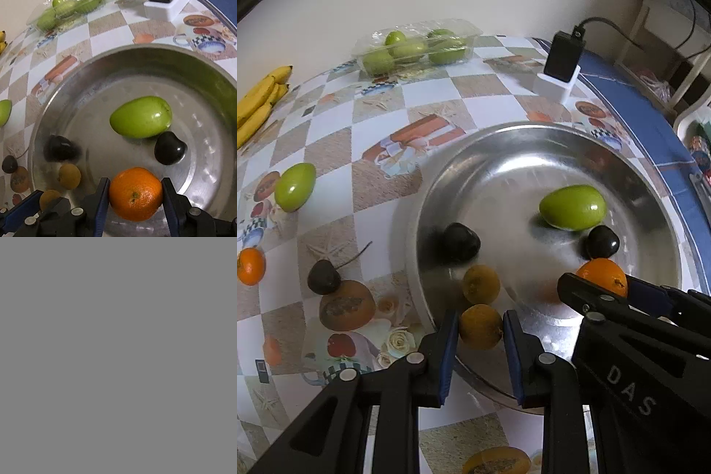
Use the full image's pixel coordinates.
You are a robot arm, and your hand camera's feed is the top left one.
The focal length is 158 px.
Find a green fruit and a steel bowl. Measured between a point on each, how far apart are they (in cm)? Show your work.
Green fruit: at (141, 117), depth: about 12.9 cm
Steel bowl: at (225, 88), depth: about 12.7 cm
Gap in the image plane: about 8.6 cm
Depth gap = 12.9 - 12.7 = 0.2 cm
Total distance = sqrt(gap in the image plane^2 + depth gap^2) = sqrt(8.6^2 + 0.2^2) = 8.6 cm
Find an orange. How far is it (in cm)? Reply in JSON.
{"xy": [136, 194], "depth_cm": 9.7}
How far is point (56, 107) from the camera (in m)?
0.164
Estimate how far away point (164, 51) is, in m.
0.145
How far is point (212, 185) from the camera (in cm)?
13.3
